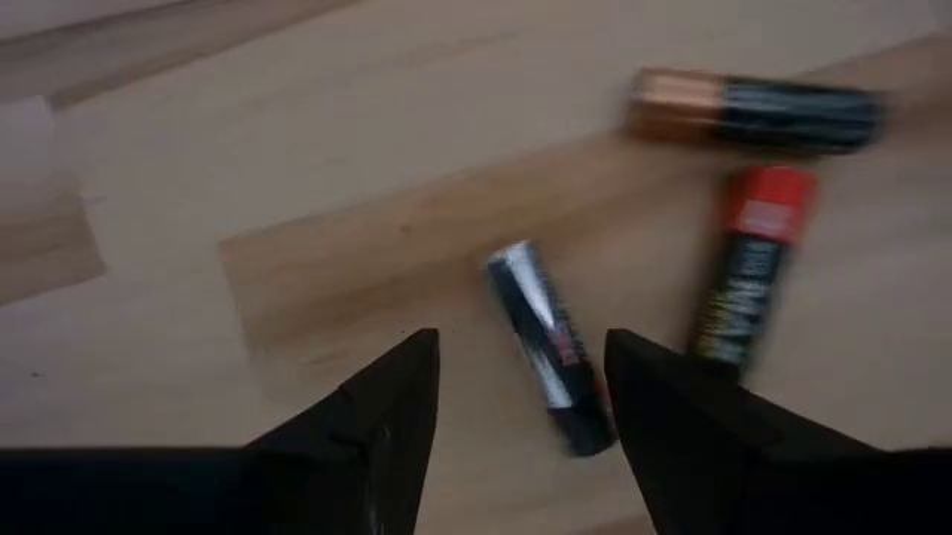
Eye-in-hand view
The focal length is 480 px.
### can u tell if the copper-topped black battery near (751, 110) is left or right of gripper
Right

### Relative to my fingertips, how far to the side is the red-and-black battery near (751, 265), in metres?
Right: 0.049 metres

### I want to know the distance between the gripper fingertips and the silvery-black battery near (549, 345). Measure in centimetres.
0.7 centimetres

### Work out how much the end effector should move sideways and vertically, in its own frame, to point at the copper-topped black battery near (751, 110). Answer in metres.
Right: 0.046 metres, up: 0.053 metres

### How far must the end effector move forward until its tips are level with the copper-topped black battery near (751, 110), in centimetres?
0.8 centimetres

